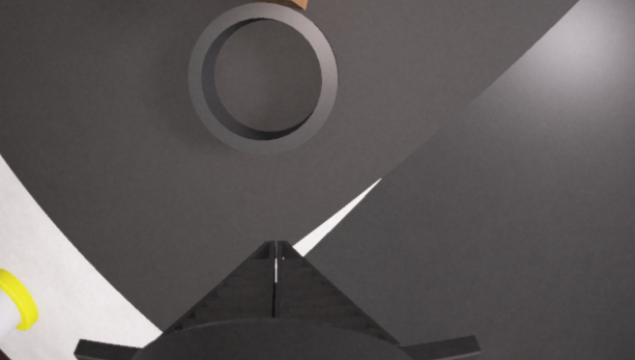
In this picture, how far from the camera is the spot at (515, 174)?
Around 87.5 cm
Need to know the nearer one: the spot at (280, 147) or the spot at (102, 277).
The spot at (280, 147)
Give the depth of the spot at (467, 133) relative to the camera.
Around 84.9 cm
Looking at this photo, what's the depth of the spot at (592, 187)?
Around 86.5 cm
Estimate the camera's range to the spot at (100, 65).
Around 24.3 cm
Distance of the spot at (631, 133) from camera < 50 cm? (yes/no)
No
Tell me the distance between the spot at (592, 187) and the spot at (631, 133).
Around 20.2 cm
